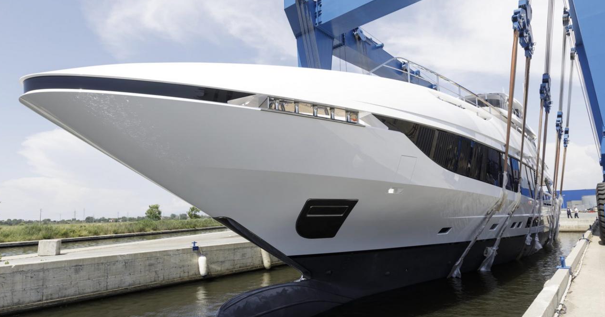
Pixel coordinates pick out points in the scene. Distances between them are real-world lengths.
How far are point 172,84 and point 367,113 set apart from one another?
2.82 metres

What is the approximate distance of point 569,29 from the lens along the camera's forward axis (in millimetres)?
12966

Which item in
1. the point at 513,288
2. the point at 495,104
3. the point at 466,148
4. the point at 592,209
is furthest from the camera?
the point at 592,209

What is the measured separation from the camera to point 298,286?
616 cm

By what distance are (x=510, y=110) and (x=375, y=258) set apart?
12.5 ft

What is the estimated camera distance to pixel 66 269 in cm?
847

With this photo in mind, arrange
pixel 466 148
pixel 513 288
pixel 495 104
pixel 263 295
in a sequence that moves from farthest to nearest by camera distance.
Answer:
1. pixel 495 104
2. pixel 513 288
3. pixel 466 148
4. pixel 263 295

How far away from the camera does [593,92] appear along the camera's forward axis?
13172 mm

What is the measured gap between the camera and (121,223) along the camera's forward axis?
90.2ft

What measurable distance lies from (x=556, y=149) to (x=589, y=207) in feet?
145

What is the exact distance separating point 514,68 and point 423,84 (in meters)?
2.75

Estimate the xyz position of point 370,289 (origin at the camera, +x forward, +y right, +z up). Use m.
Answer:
(6.83, 1.21, -2.34)

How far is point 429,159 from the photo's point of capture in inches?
256

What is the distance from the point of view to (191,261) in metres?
10.8

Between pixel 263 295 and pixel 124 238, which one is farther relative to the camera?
pixel 124 238

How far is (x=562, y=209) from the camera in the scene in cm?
4822

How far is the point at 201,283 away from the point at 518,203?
856 cm

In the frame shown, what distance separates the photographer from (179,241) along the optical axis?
15.0 meters

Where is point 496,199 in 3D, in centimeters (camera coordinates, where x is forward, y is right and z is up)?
(838, 421, -89)

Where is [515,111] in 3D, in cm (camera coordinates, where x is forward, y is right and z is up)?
(1200, 661, 145)

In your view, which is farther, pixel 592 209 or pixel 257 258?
pixel 592 209

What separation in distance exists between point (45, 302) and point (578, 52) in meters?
17.6

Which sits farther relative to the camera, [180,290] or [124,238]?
[124,238]
